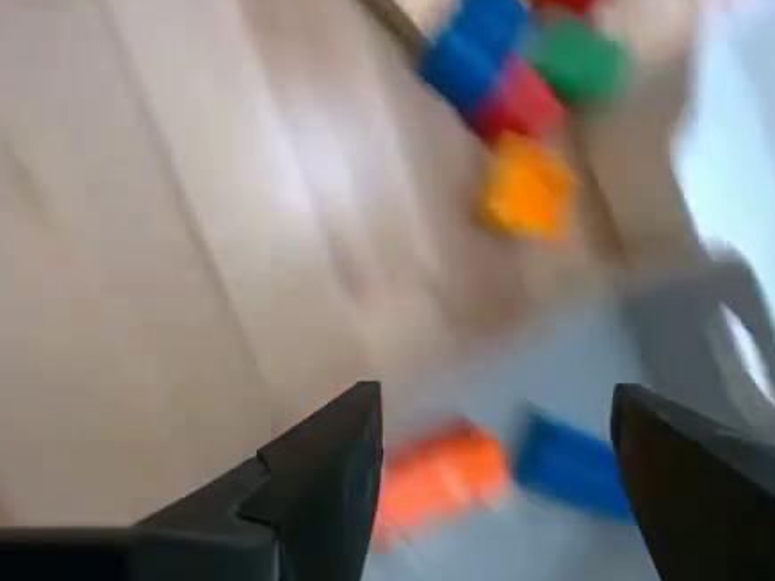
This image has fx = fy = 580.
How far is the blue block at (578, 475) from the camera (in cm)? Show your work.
Physical span ~ 3.3 cm
Endpoints: (567, 504), (594, 438)
Span in pixels = sqrt((594 - 567)**2 + (504 - 438)**2) = 71 px
Depth = focal length * physical span / span in pixels = 580 * 3.3 / 71 = 27.0 cm
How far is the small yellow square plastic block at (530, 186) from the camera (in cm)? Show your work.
Physical span ~ 4.2 cm
Endpoints: (521, 233), (539, 142)
Span in pixels = sqrt((539 - 521)**2 + (233 - 142)**2) = 93 px
Depth = focal length * physical span / span in pixels = 580 * 4.2 / 93 = 26.2 cm
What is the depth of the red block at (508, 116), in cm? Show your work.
Physical span ~ 3.5 cm
Endpoints: (485, 139), (542, 83)
Span in pixels = sqrt((542 - 485)**2 + (139 - 83)**2) = 80 px
Depth = focal length * physical span / span in pixels = 580 * 3.5 / 80 = 25.4 cm
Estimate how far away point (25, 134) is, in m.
0.193
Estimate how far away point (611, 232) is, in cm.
29.0
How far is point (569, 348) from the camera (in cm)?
28.2
